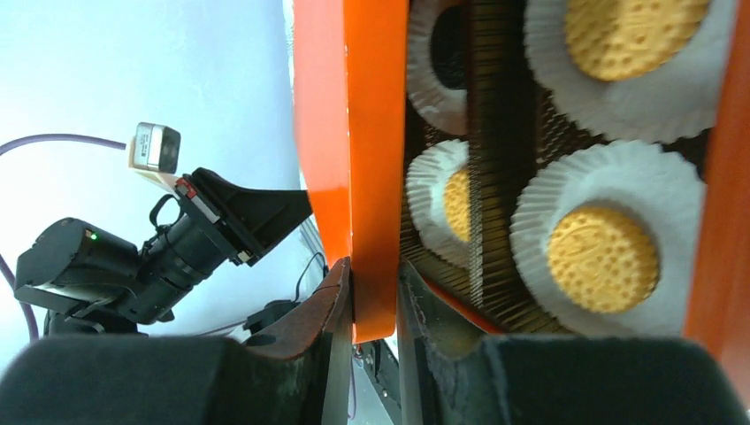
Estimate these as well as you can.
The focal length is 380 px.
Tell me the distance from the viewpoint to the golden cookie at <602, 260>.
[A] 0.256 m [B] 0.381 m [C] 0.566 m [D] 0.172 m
D
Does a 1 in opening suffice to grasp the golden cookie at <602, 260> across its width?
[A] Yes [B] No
B
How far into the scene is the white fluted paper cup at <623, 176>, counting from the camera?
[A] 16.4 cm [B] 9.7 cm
A
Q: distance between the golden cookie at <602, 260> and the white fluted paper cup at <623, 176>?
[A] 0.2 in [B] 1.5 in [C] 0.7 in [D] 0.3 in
B
